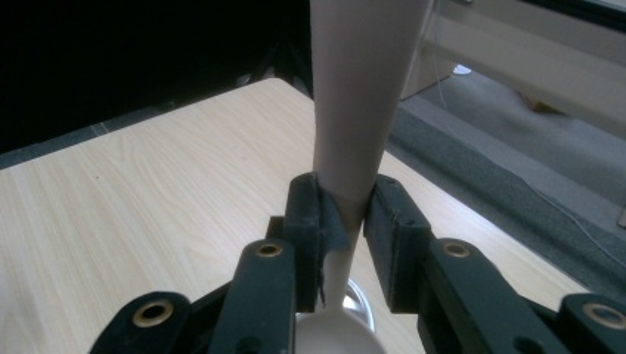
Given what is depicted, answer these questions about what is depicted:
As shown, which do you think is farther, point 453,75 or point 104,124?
point 453,75

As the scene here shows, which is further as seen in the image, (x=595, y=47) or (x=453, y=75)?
(x=453, y=75)

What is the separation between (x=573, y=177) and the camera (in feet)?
5.137

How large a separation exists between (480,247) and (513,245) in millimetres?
51

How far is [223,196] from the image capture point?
45.9 cm

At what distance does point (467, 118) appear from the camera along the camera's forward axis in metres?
1.827

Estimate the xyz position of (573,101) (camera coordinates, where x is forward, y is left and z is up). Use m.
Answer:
(1.266, -1.038, 0.301)

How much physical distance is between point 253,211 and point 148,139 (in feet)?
0.763

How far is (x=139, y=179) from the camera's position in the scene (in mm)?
467

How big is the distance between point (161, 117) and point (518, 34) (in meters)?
1.401

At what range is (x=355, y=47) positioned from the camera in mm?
60

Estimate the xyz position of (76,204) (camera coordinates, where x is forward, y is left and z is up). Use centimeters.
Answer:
(42.9, 31.8, -3.7)

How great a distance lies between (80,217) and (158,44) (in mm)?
696

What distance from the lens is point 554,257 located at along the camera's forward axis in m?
1.244

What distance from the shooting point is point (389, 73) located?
64mm

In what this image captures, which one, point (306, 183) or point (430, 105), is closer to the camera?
point (306, 183)

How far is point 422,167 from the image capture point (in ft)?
5.013

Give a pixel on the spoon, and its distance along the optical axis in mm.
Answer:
(358,96), 68 mm
